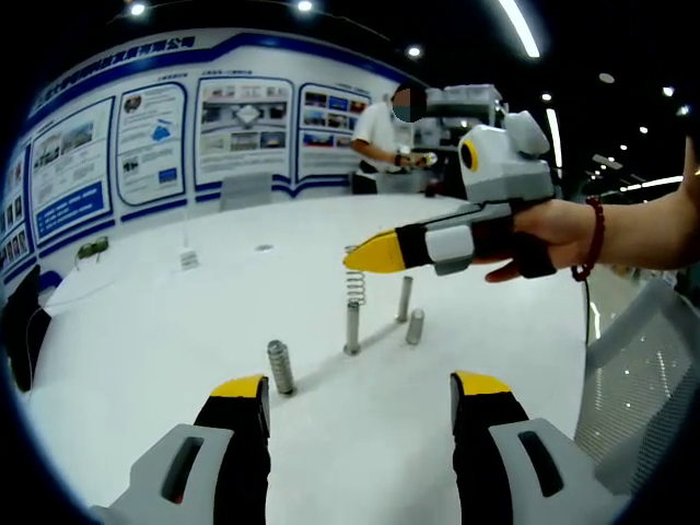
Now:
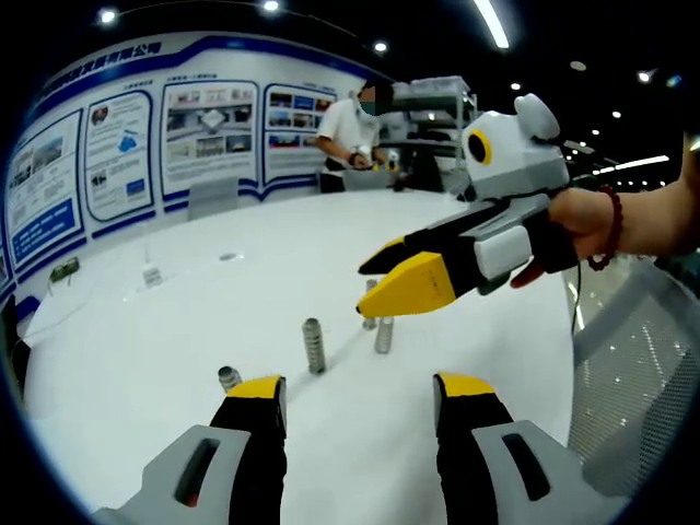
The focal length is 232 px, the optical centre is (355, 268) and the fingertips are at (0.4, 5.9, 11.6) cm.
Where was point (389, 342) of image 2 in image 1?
[419, 335]
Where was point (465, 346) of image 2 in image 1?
[487, 344]
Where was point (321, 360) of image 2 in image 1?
[355, 342]
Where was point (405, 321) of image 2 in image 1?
[435, 316]
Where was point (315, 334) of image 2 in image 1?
[355, 317]
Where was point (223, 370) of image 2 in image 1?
[272, 344]
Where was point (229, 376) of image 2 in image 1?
[277, 351]
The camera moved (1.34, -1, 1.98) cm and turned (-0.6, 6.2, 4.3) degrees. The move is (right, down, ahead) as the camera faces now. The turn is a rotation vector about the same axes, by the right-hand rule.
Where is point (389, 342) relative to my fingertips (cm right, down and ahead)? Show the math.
In image 1: (419, 335)
Lens distortion: small
With the camera's turn undone = (419, 335) rotated by (0.6, -6.2, -4.3) degrees = (397, 327)
Shift in y = 327 - 342 = -15 px
Pixels from centre = 327 - 268 = 59 px
Depth = (focal length * move down - pixels from centre * move ahead) / shift = (232 * (-1) - 59 * 1.98) / (-15) = (-232 - 116.82) / (-15) = -348.82 / (-15) = 23.3 cm
Right of the camera ≈ 3.5 cm
Down from the camera ≈ 7.8 cm
From the fingertips = (right, down, depth) - fingertips = (3.5, 7.8, 23.3) - (0.4, 5.9, 11.6) = (3.1, 1.9, 11.7) cm
Between the fingers? no
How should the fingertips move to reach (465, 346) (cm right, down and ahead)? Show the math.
In image 1: (487, 344)
Lens distortion: too large to triangulate
Depth ≈ 22.6 cm
Right of the camera ≈ 12.1 cm
Down from the camera ≈ 8.6 cm
From the fingertips = (right, down, depth) - fingertips = (12.1, 8.6, 22.6) - (0.4, 5.9, 11.6) = (11.7, 2.7, 11.0) cm
Between the fingers? no
